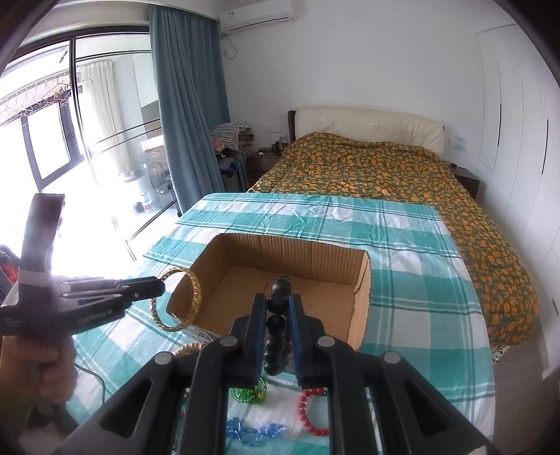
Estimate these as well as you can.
Less than 13 ft between the lens and the spot at pixel column 110, row 135? (yes/no)
yes
Depth reading at the spot at pixel column 309, row 167?
5.8 ft
closer to camera: the spot at pixel column 419, row 128 or the spot at pixel column 244, row 124?
the spot at pixel column 419, row 128
depth from camera for the spot at pixel column 380, row 125
5.7 ft
Work out how far the spot at pixel column 196, row 74 is from the camera's viewpoint.
5.1 ft
depth of the spot at pixel column 270, row 258
1.4 ft
